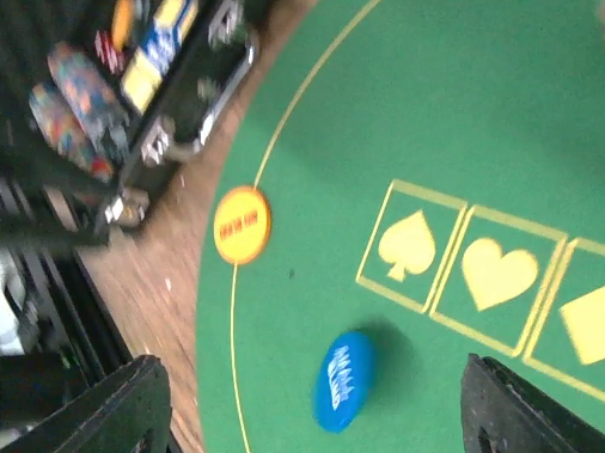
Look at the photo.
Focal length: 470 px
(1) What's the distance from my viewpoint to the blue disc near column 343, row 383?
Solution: About 22.3 centimetres from the camera.
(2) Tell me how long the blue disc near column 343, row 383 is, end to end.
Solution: Probably 4.9 centimetres.
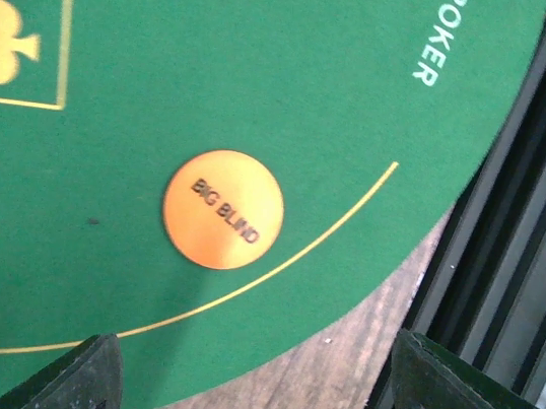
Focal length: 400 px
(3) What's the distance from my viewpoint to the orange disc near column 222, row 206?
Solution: About 16.3 centimetres from the camera.
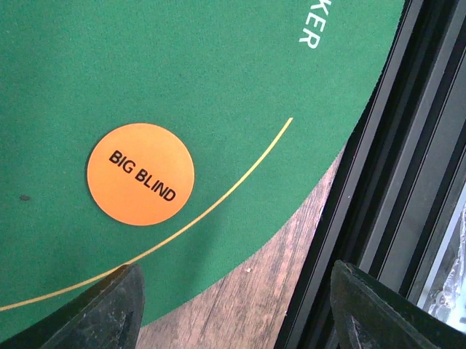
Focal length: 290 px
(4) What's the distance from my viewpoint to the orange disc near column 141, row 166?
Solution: About 13.4 centimetres from the camera.
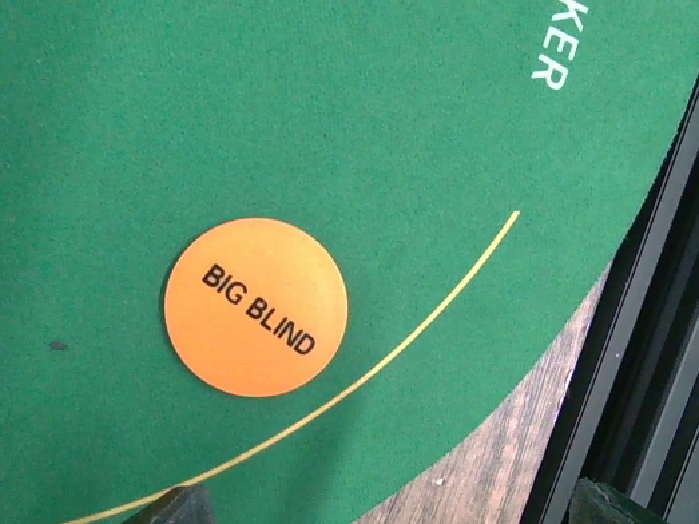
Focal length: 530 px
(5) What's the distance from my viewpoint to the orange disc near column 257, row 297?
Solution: About 14.2 centimetres from the camera.
